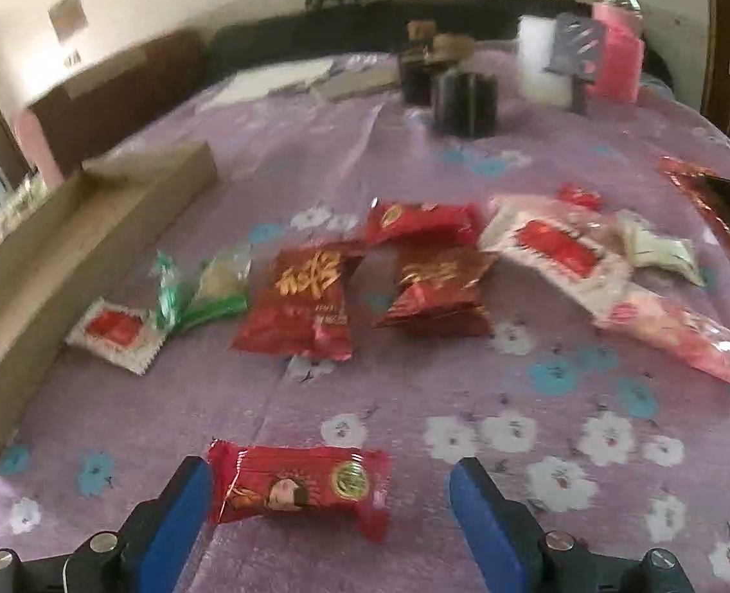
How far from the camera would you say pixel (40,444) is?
14.7 centimeters
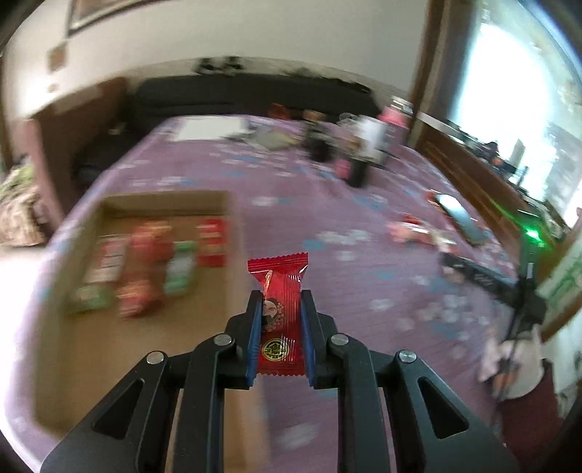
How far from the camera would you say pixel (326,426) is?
13.5 centimeters
